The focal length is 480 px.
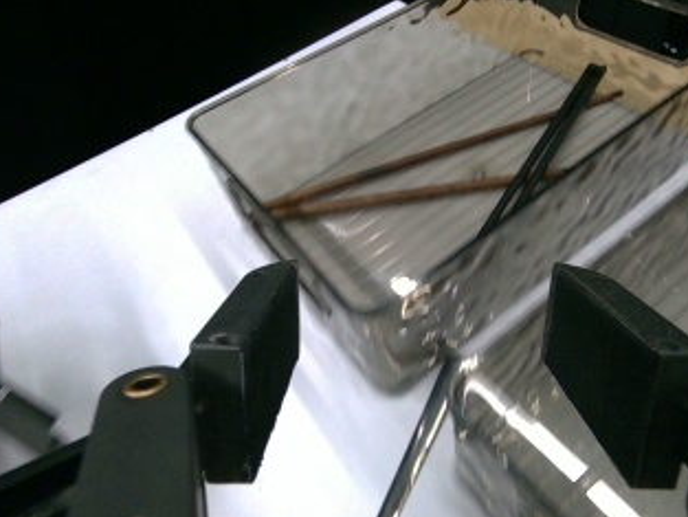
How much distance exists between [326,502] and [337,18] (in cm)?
48.6

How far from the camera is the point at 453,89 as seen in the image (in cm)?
33.7

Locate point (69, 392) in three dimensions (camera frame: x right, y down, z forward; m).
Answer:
(-0.139, 0.068, 0.250)

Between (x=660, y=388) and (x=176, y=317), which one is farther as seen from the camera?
(x=176, y=317)

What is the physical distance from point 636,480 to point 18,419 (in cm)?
18.3

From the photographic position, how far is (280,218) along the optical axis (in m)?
0.285

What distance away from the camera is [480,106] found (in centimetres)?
32.1

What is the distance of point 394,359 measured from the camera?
0.600 ft

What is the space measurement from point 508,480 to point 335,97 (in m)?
0.230

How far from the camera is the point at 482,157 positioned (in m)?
0.291

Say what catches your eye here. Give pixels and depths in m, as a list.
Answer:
- bins (350, 137): 0.310 m

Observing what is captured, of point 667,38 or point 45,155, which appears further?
point 45,155

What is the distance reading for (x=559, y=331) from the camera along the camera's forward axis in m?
0.095

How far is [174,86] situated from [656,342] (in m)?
0.503

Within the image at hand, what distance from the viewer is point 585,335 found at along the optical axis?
85 millimetres

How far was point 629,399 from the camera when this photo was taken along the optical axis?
72 millimetres

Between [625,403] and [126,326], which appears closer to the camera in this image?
[625,403]

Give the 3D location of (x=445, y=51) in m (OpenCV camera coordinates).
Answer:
(0.067, -0.136, 0.310)
